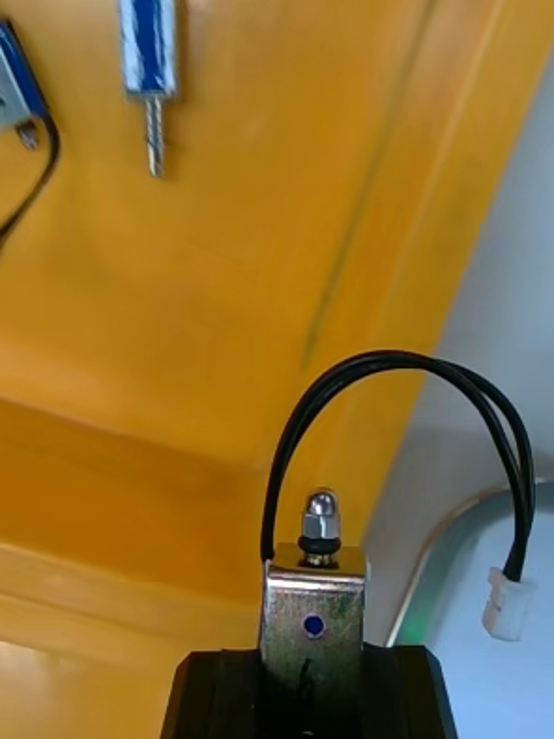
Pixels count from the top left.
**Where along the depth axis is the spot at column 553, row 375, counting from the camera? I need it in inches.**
It's roughly 9.6in from the lens.

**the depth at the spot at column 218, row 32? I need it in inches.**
I'd estimate 8.2in.

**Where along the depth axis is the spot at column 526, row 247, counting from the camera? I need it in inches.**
Estimated at 9.1in.

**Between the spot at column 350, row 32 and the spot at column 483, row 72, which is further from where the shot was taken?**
That's the spot at column 350, row 32.

